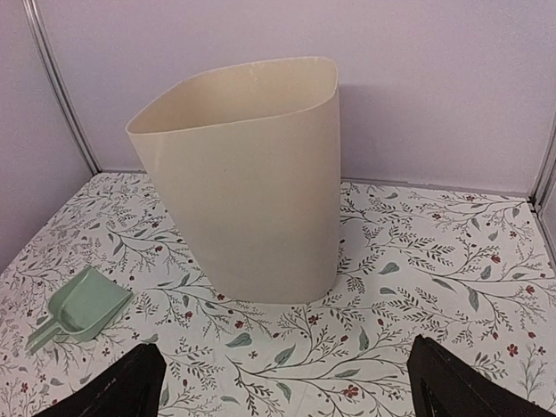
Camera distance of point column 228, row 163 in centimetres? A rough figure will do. 23
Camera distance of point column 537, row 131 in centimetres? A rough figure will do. 40
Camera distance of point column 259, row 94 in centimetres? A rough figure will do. 39
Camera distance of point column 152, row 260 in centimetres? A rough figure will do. 49
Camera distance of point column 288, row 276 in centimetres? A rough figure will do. 34
